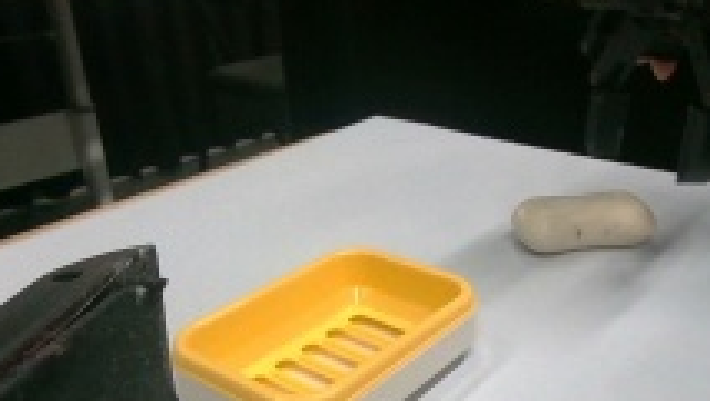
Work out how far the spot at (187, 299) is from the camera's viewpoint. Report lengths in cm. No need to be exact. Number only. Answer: 44
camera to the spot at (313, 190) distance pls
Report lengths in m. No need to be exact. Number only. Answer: 0.60
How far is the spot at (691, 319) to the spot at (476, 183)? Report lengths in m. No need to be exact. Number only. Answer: 0.25
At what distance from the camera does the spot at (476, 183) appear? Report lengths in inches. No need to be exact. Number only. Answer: 24
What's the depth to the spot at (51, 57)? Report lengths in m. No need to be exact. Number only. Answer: 1.93
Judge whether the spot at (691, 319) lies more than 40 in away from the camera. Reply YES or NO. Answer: NO.
